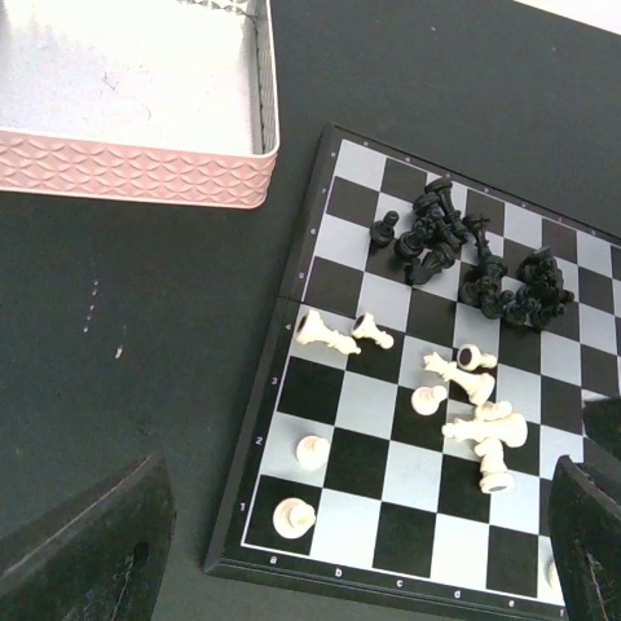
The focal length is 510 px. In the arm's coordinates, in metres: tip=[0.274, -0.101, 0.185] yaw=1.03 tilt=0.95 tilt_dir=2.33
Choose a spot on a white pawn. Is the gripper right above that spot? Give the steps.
White pawn: pixel (365, 329)
Spot straight below the gripper: (245, 529)
Gap right in the image ≈ 0.053 m
Gap up in the image ≈ 0.103 m
Image right, in the arm's axes = (cos(yaw), sin(yaw)) = (cos(1.03), sin(1.03)) = (0.515, 0.857)
Image up, in the arm's axes = (-sin(yaw), cos(yaw)) = (-0.857, 0.515)
Move = gap right × image right + gap up × image up = 0.053 × (0.515, 0.857) + 0.103 × (-0.857, 0.515) = (-0.061, 0.098) m
Target = tip + move = (0.274, -0.101) + (-0.061, 0.098) = (0.213, -0.003) m
Distance to move = √((-0.061)² + 0.098²) = 0.115 m
Lined up (within 0.02 m)? 0.115 ≥ 0.02, so no
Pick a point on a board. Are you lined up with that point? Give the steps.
Board: pixel (405, 536)
Spot straight below the gripper: (245, 529)
Gap right in the image ≈ 0.080 m
Gap up in the image ≈ -0.001 m
Image right, in the arm's axes = (cos(yaw), sin(yaw)) = (cos(1.03), sin(1.03)) = (0.515, 0.857)
Image up, in the arm's axes = (-sin(yaw), cos(yaw)) = (-0.857, 0.515)
Move = gap right × image right + gap up × image up = 0.080 × (0.515, 0.857) + (-0.001) × (-0.857, 0.515) = (0.042, 0.068) m
Target = tip + move = (0.274, -0.101) + (0.042, 0.068) = (0.316, -0.033) m
Distance to move = √(0.042² + 0.068²) = 0.080 m
Lined up (within 0.02 m)? 0.080 ≥ 0.02, so no
